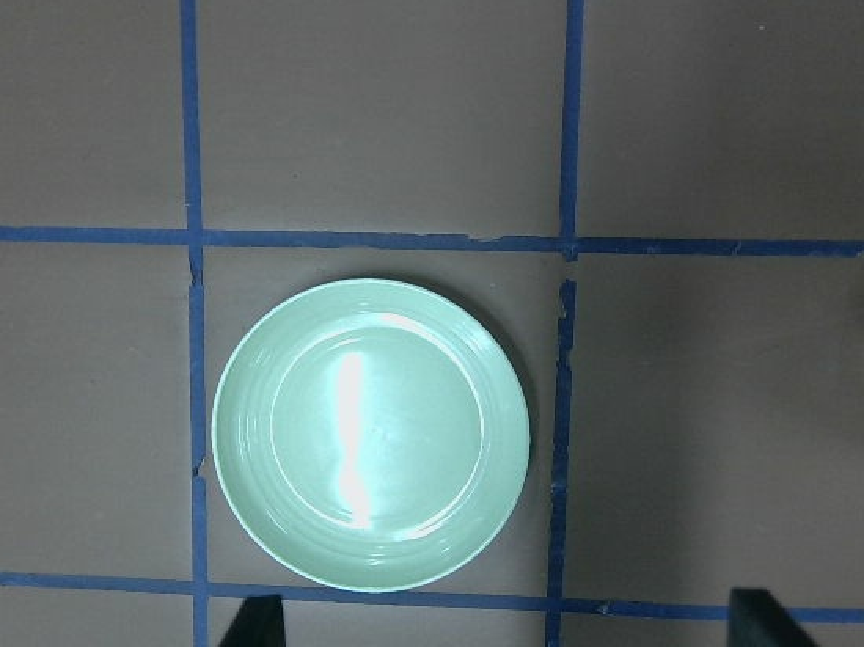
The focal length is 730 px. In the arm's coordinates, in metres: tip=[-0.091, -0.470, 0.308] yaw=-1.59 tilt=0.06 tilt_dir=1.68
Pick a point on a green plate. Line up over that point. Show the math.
Green plate: pixel (371, 434)
Going straight down, the gripper lands at: (491, 383)
Gap right in the picture ~ -0.079 m
Gap up in the picture ~ -0.035 m
Picture right, in the arm's axes = (cos(yaw), sin(yaw)) = (cos(-1.59), sin(-1.59)) = (-0.019, -1.000)
Picture up, in the arm's axes = (-sin(yaw), cos(yaw)) = (1.000, -0.019)
Move = gap right * picture right + gap up * picture up = -0.079 * (-0.019, -1.000) + (-0.035) * (1.000, -0.019) = (-0.033, 0.080) m
Goal = tip + move = (-0.091, -0.470) + (-0.033, 0.080) = (-0.124, -0.390) m
Distance to move = sqrt((-0.033)**2 + 0.080**2) = 0.087 m
Lined up before the move (within 0.02 m)? 0.087 >= 0.02, so no
